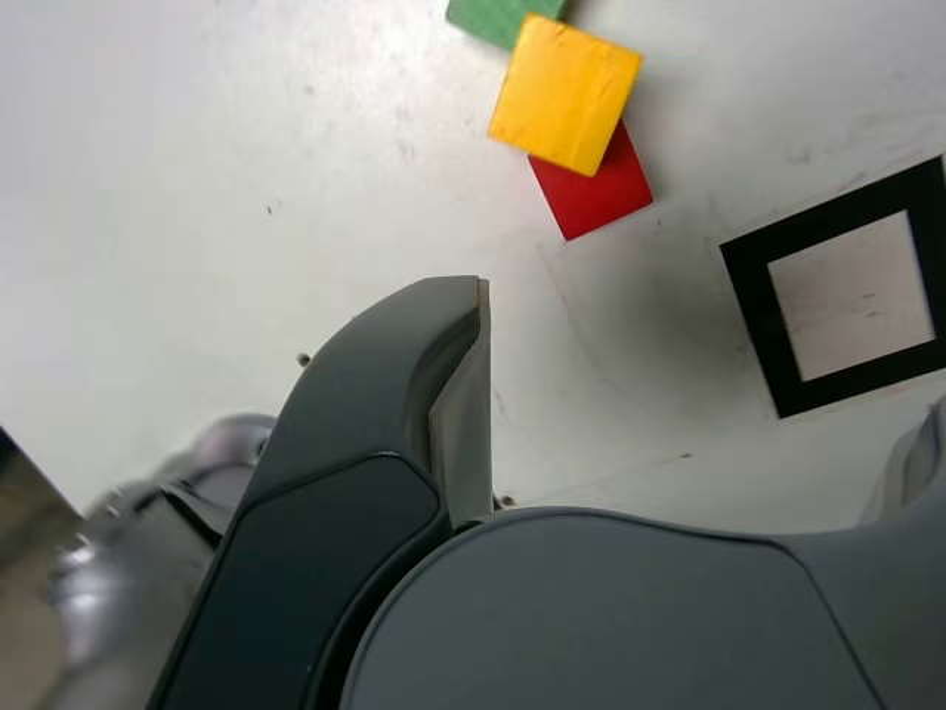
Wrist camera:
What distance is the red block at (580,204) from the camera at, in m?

It's about 0.263 m away.

